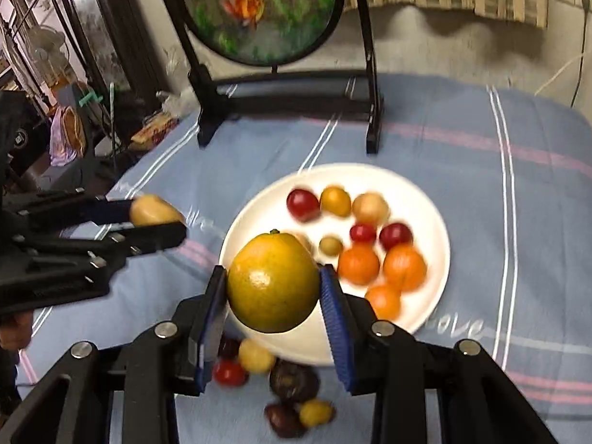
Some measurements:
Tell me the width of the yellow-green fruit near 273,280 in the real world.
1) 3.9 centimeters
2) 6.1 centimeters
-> 1
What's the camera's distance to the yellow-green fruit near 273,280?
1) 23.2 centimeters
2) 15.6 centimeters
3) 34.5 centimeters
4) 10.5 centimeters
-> 4
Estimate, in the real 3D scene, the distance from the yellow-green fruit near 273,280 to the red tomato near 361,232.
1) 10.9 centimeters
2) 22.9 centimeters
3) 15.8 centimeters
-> 2
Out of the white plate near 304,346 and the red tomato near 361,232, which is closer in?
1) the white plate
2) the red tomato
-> 1
